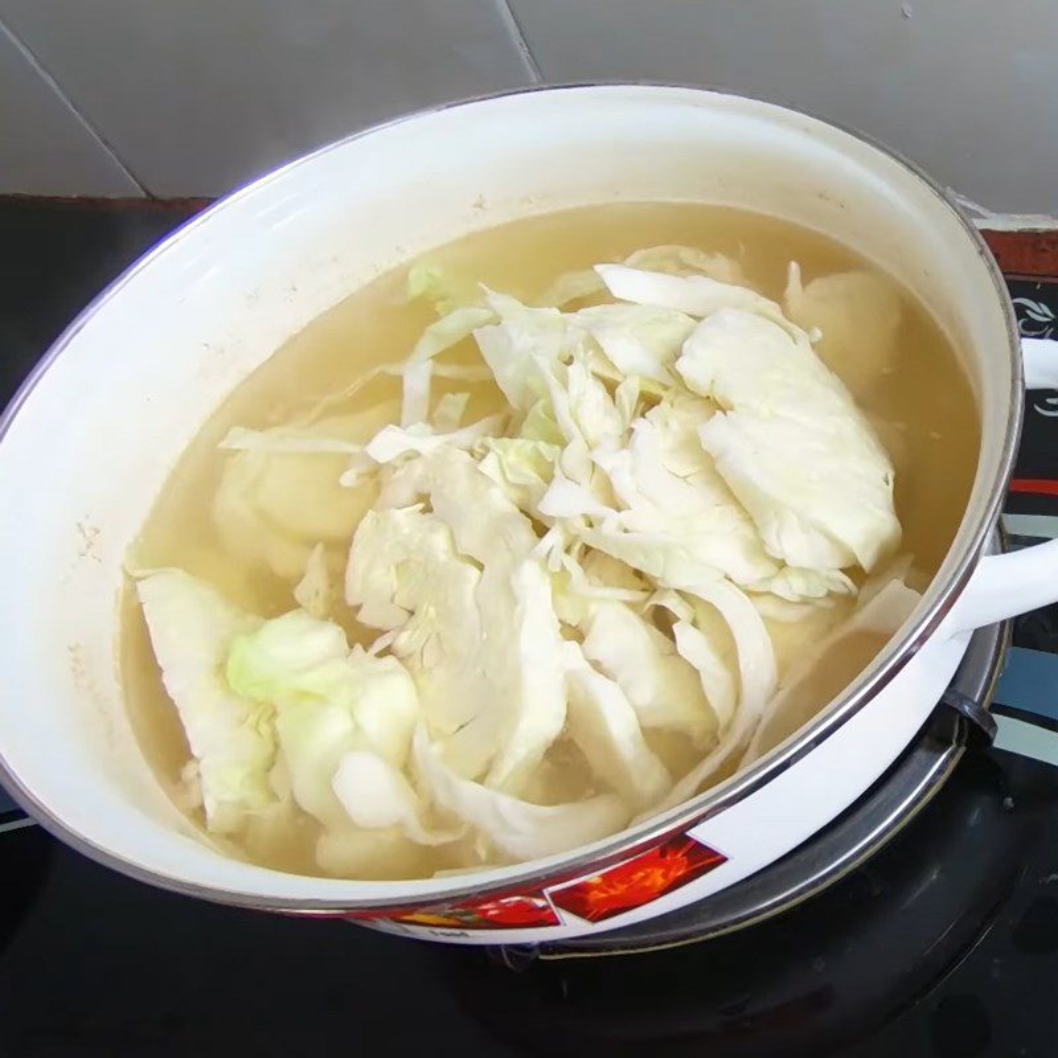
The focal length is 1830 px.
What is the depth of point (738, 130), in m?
0.369
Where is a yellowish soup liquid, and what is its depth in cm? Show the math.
Position in the image: (523, 270)
Edges: (132, 561), (939, 329)
Apparent span = sqrt((939 - 132)**2 + (561 - 329)**2) = 840 px
Real span ~ 18.0 cm
Depth = focal length * real span / apparent span = 1830 * 18.0 / 840 = 39.2 cm
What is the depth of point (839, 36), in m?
0.391
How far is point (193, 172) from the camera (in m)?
0.521
